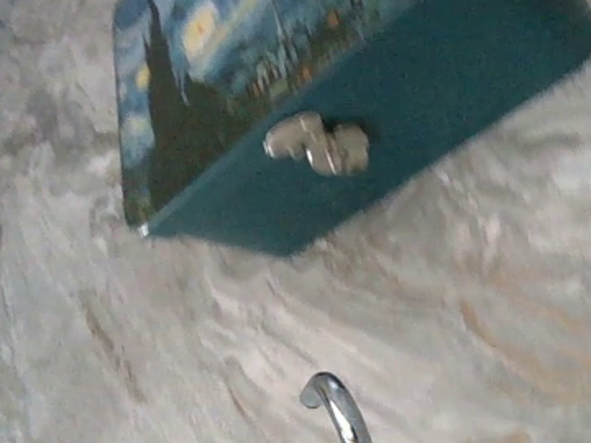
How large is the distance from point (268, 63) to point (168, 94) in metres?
0.061

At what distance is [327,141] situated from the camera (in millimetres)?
216

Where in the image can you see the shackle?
[339, 412]

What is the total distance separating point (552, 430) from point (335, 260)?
116 millimetres

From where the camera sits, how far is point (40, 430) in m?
0.454

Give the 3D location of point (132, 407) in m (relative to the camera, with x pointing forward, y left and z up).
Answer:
(0.370, 0.092, -0.106)

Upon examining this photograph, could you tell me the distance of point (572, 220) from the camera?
197 millimetres

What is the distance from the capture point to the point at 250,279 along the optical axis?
0.314 m

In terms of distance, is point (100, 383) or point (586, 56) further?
point (100, 383)

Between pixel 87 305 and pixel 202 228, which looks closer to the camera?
pixel 202 228

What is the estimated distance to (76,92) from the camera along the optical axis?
537 mm

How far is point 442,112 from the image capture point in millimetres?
214

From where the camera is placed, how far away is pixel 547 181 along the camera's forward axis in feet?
0.678

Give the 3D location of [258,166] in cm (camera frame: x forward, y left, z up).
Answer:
(22.2, 1.2, 1.8)

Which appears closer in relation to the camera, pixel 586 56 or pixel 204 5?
pixel 586 56

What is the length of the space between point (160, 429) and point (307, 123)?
214mm

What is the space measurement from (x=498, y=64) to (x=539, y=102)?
3.0cm

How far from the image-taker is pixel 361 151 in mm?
222
